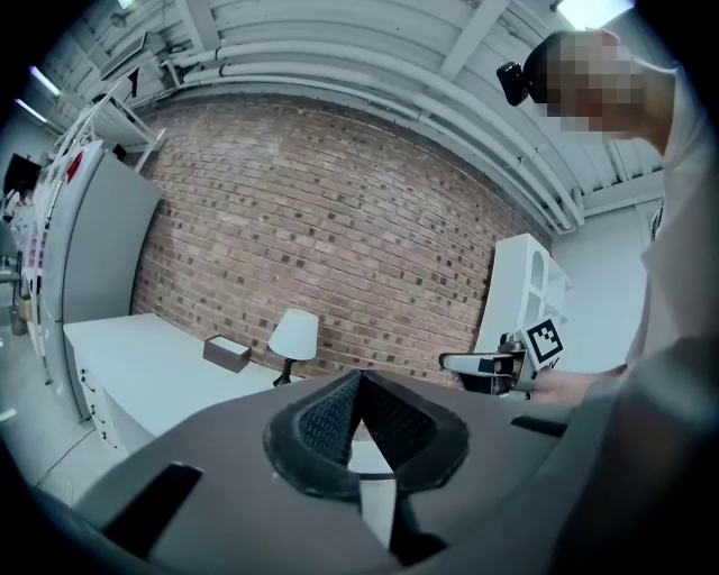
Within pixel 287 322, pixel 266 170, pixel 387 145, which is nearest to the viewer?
pixel 287 322

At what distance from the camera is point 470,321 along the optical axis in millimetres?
1028

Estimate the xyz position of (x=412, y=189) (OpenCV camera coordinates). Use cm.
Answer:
(32.1, -61.9, 95.8)

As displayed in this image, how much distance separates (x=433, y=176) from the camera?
39.09 inches

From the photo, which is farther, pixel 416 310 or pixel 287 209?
pixel 416 310

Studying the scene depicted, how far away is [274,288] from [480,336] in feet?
4.123

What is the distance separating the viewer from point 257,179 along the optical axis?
781 mm

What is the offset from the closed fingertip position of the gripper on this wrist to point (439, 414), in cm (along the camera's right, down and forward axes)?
(2.3, -0.3, -5.6)

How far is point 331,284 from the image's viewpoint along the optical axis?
85.9 centimetres

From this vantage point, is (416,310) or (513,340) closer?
(513,340)

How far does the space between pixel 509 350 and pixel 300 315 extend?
0.677 metres

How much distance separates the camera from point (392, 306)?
92.0cm

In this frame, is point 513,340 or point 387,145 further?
point 387,145

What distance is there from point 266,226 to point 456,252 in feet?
3.742

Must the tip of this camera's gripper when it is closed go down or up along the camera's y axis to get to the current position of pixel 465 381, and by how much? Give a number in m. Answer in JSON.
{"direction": "down", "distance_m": 0.099}

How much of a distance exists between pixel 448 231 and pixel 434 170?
0.466 meters

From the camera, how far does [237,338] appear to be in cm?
75.7

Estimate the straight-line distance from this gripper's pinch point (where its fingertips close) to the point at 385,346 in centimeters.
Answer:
85.6

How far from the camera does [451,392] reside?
73mm

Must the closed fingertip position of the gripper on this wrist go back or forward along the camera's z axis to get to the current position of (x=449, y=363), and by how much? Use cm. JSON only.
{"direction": "forward", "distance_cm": 12.5}

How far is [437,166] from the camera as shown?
1005mm

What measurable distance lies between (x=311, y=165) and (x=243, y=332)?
39.55 inches

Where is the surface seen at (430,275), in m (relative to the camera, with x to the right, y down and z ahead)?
(0.411, -0.069, 0.968)

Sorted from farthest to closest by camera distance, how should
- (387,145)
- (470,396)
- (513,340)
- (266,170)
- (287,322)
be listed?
1. (387,145)
2. (266,170)
3. (287,322)
4. (513,340)
5. (470,396)

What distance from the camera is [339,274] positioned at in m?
0.867

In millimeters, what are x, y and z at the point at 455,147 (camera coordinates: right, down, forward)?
(740, -1106, 1013)

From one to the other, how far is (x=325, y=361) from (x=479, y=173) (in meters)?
1.804
